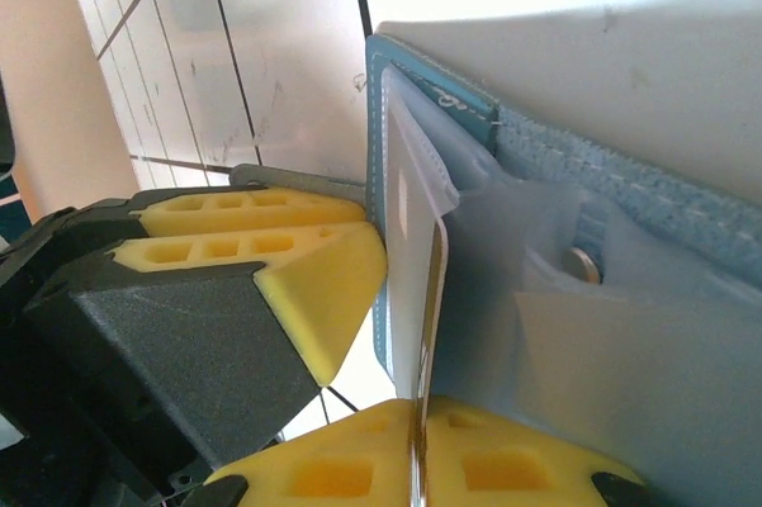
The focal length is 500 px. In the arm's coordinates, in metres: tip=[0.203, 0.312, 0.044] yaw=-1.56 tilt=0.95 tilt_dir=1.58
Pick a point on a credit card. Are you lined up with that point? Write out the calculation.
Credit card: pixel (432, 285)
Spot straight below the gripper: (473, 391)
Gap right in the picture ≈ -0.005 m
Gap up in the picture ≈ 0.025 m
Picture right, in the arm's axes = (cos(yaw), sin(yaw)) = (cos(-1.56), sin(-1.56)) = (0.011, -1.000)
Picture up, in the arm's axes = (-sin(yaw), cos(yaw)) = (1.000, 0.011)
Move = gap right * picture right + gap up * picture up = -0.005 * (0.011, -1.000) + 0.025 * (1.000, 0.011) = (0.025, 0.005) m
Target = tip + move = (0.203, 0.312) + (0.025, 0.005) = (0.228, 0.317) m
Distance to move = sqrt(0.025^2 + 0.005^2) = 0.025 m
Lined up (within 0.02 m)? 0.025 >= 0.02, so no
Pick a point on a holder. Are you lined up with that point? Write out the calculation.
Holder: pixel (659, 221)
Spot straight below the gripper: (473, 391)
Gap right in the picture ≈ 0.024 m
Gap up in the picture ≈ 0.044 m
Picture right, in the arm's axes = (cos(yaw), sin(yaw)) = (cos(-1.56), sin(-1.56)) = (0.011, -1.000)
Picture up, in the arm's axes = (-sin(yaw), cos(yaw)) = (1.000, 0.011)
Move = gap right * picture right + gap up * picture up = 0.024 * (0.011, -1.000) + 0.044 * (1.000, 0.011) = (0.044, -0.024) m
Target = tip + move = (0.203, 0.312) + (0.044, -0.024) = (0.247, 0.288) m
Distance to move = sqrt(0.044^2 + (-0.024)^2) = 0.050 m
Lined up (within 0.02 m)? 0.050 >= 0.02, so no
